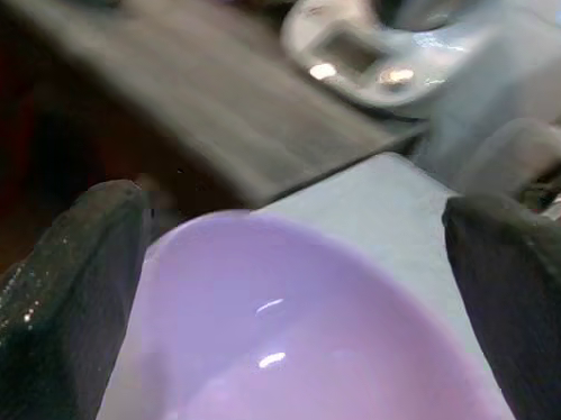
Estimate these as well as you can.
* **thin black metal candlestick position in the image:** Can't see any thin black metal candlestick.
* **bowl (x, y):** (272, 337)
